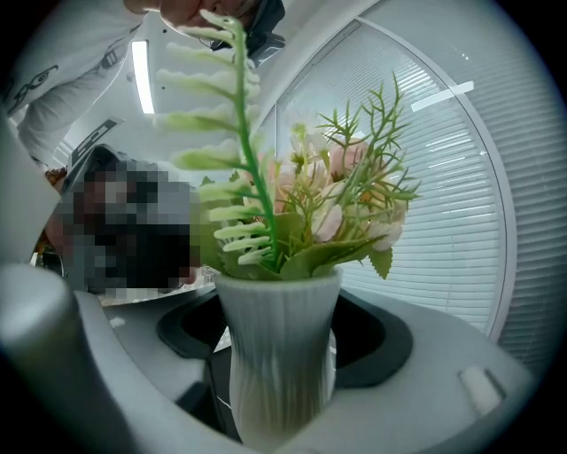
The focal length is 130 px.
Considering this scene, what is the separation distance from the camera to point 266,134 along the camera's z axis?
1196 millimetres

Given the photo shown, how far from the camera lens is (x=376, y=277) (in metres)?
0.40

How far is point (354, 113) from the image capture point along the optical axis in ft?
1.50

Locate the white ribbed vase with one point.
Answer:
[279,373]
